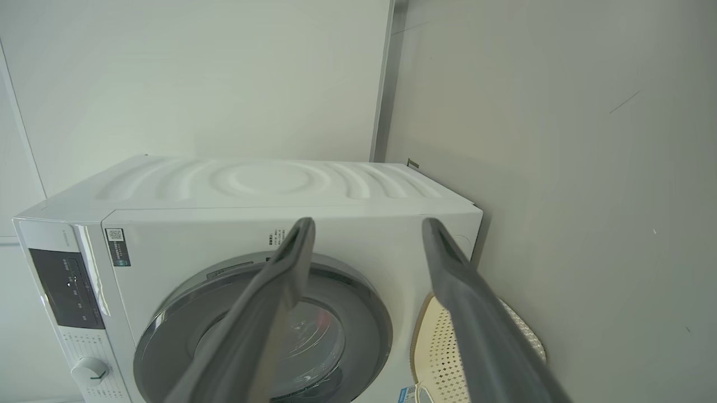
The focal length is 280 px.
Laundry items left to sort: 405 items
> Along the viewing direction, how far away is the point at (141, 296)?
42.2 centimeters
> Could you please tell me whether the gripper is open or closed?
The gripper is open, with a clear gap between its two fingers.
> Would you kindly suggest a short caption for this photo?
Robot gripper facing a white washing machine
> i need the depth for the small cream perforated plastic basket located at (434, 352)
63.5 centimeters
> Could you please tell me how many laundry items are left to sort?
There are 405 items left to sort.
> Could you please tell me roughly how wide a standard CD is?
A standard CD is about 12 centimetres in diameter.
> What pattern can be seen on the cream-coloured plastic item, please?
Rows of small holes
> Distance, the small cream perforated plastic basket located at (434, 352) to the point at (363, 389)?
18.6 centimeters
